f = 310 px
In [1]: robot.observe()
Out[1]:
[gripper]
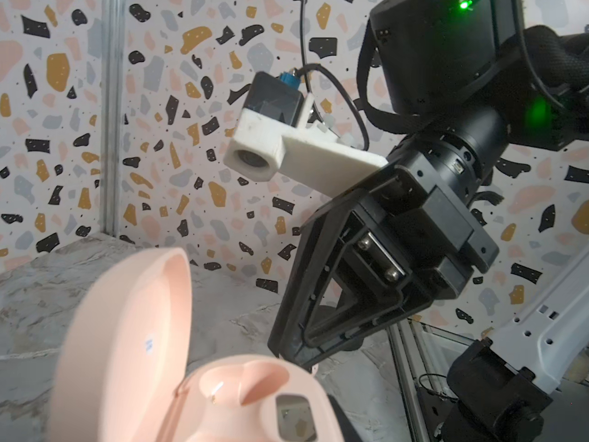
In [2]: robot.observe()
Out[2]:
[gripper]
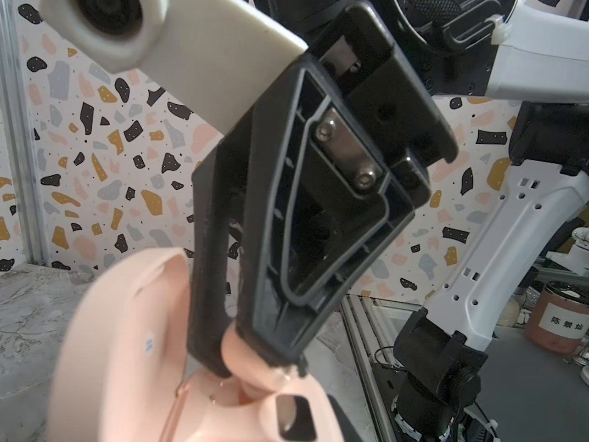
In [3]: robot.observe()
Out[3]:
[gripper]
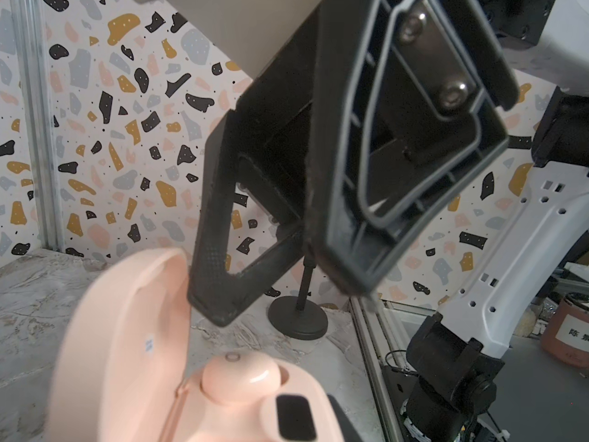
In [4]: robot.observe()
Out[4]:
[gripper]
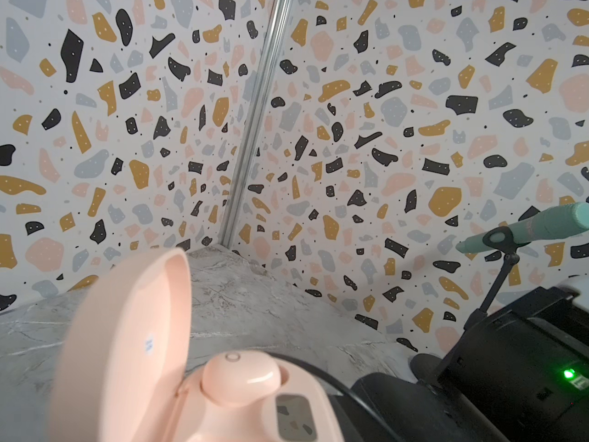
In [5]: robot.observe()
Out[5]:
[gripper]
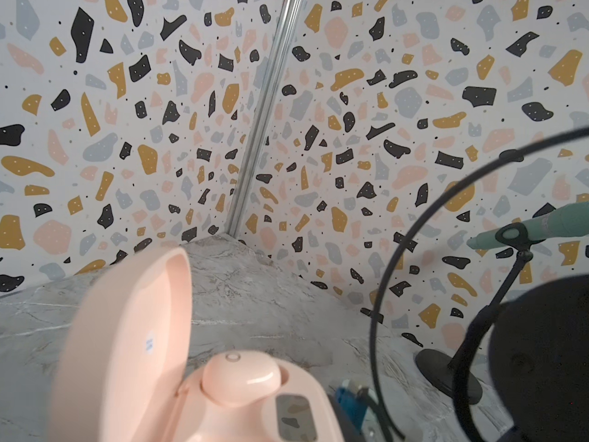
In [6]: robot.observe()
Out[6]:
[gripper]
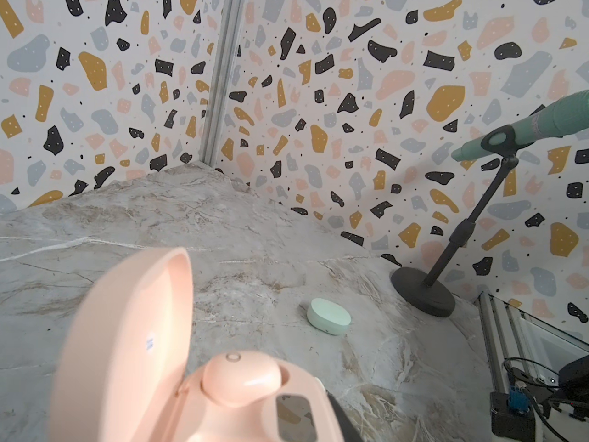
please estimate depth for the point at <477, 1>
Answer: The camera is 60.3 cm from the point at <477, 1>.
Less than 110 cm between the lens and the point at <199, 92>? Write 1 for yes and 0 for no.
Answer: 1
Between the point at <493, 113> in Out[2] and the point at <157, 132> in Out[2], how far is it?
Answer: Straight line: 65.8 cm.
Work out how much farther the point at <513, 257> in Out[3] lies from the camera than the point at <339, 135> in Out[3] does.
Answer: 28.6 cm farther.
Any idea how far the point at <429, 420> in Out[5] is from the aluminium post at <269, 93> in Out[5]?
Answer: approx 72.3 cm
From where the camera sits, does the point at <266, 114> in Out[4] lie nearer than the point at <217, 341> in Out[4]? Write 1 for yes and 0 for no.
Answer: 0
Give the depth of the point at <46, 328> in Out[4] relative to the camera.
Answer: 38.3 cm.
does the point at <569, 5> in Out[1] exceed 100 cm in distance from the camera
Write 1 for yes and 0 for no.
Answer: 0
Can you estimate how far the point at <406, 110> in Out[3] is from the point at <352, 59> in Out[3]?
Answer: Approximately 3.2 cm.
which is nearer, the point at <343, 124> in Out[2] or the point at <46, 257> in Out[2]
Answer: The point at <343, 124> in Out[2], it seems.
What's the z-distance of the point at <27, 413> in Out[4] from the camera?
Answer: Maybe 27.8 cm.
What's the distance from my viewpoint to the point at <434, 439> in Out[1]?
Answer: 43.0 cm, roughly.
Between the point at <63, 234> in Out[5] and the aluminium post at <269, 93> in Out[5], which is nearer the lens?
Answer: the point at <63, 234> in Out[5]
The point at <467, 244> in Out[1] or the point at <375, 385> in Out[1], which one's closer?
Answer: The closer one is the point at <467, 244> in Out[1].
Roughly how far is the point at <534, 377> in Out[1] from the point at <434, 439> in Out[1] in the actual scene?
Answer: Close to 15.5 cm.
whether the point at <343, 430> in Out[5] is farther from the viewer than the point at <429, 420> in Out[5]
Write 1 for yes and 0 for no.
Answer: 0
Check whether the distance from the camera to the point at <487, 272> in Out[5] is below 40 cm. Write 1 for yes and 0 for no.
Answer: 0
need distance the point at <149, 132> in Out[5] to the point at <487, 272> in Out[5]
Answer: That's roughly 72.8 cm.
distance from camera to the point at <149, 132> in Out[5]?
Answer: Around 53.9 cm.
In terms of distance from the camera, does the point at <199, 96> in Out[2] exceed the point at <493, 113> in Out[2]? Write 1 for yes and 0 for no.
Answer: 0
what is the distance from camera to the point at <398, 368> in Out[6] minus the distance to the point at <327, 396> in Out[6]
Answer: The gap is 35.6 cm.
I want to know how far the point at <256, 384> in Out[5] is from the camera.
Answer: About 7.5 cm from the camera.
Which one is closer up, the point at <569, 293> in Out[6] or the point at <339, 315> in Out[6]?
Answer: The point at <339, 315> in Out[6], I think.
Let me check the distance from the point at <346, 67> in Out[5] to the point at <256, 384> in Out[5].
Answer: Straight line: 79.1 cm.
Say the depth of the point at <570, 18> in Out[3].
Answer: Maybe 23.6 cm.
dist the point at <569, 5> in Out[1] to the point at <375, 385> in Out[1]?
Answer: Looks like 64.3 cm.
